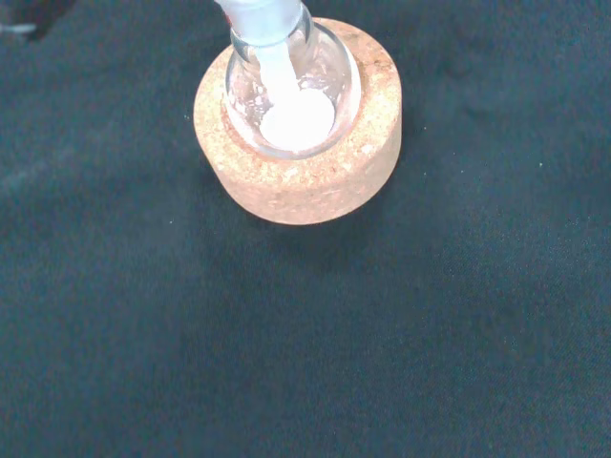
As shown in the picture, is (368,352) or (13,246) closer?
(368,352)

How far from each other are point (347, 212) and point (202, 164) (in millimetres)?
67

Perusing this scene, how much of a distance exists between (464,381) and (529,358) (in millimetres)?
23

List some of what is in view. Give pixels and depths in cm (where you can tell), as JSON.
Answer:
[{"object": "cork ring", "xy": [314, 181]}, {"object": "flask", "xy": [296, 94], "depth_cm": 20.2}]

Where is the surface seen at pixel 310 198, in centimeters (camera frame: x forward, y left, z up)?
(21.1, -0.1, 1.1)

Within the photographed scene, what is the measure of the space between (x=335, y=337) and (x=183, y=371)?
56 mm

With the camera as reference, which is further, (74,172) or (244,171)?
(74,172)

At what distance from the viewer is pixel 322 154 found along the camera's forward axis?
0.207 m

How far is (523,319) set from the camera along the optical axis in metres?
0.202

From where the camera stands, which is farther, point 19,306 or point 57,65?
point 57,65

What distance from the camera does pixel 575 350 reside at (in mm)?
195

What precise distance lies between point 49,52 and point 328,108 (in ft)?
0.536

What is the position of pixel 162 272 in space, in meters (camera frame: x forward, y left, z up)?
(0.229, 0.057, -0.017)

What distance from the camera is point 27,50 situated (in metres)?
0.292

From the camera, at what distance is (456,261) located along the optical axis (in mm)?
214

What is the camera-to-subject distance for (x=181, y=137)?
0.256 metres

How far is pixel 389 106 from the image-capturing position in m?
0.212

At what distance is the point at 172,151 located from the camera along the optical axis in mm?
253
